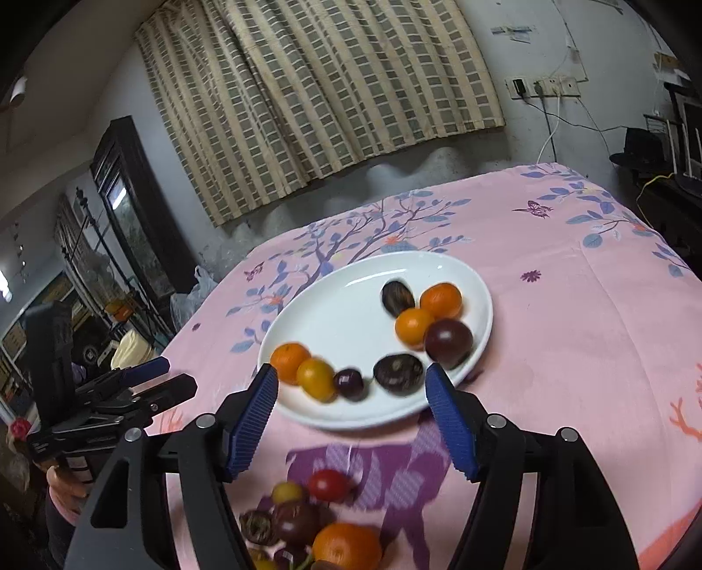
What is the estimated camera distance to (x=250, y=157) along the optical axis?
943 mm

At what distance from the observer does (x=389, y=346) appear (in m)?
0.273

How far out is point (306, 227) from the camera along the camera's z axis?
73.1cm

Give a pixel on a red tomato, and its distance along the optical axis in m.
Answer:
[328,485], 0.157 m

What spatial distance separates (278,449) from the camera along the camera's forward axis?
21.9cm

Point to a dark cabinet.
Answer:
(127, 206)

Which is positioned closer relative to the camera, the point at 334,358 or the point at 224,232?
the point at 334,358

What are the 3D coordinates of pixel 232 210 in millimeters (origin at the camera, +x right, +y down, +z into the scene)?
(-568, -420, 1143)

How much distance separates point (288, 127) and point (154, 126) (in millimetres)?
996

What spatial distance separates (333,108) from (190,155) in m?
0.795

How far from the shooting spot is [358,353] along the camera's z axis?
281 millimetres

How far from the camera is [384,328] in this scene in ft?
0.980

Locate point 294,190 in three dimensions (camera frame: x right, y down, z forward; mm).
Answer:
(-218, -406, 935)

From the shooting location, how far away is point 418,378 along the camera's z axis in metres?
0.208

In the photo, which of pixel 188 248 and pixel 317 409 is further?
pixel 188 248

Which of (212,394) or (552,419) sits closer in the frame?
(552,419)

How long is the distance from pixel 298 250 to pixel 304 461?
494 mm

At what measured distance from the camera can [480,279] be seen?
25.2 centimetres

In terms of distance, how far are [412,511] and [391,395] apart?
0.103m

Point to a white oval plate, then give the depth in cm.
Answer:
(342, 316), 34.5 cm
